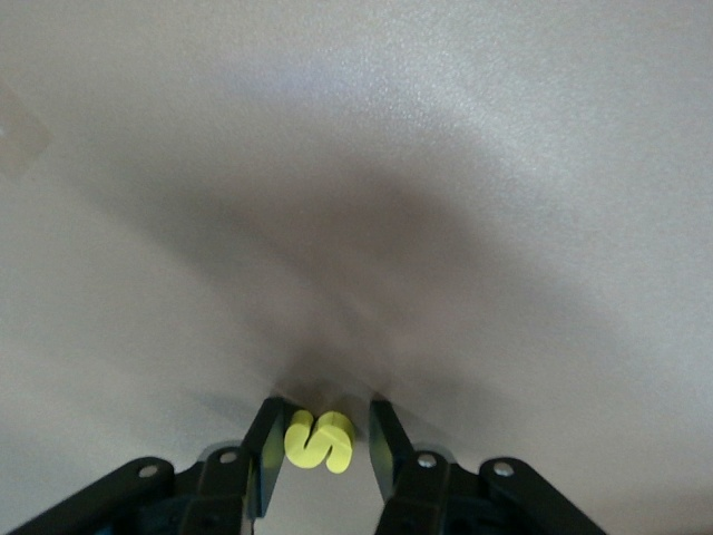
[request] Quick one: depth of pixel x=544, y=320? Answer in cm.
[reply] 14.0 centimeters
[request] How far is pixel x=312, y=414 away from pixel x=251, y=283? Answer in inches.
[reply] 2.1 inches
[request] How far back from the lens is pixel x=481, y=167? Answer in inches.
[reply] 5.1 inches
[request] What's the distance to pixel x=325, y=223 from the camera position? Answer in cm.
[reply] 13.7 centimeters
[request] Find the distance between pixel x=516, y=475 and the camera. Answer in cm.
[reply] 10.7 centimeters
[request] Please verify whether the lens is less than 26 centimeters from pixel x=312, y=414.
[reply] Yes
